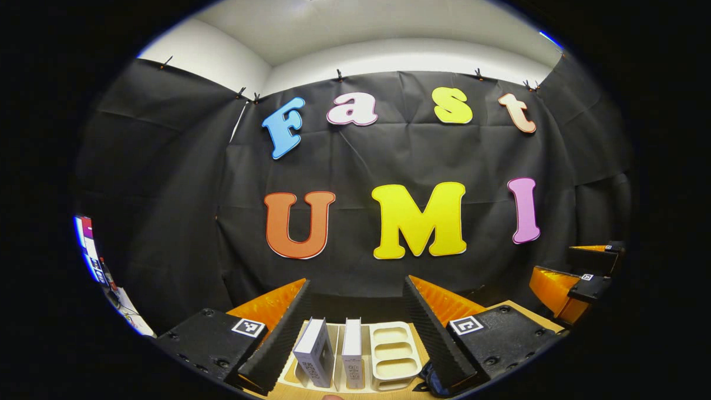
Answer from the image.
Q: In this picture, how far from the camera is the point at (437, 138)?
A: 63.1 centimeters
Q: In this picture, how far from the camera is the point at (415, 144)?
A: 64.7 centimeters
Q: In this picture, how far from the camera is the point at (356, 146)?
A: 70.1 centimeters
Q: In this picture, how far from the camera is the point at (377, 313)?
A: 57.0 centimeters
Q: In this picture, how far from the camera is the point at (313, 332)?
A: 27.7 centimeters
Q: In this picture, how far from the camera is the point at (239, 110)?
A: 86.9 centimeters
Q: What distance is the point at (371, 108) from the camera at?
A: 72.8 centimeters
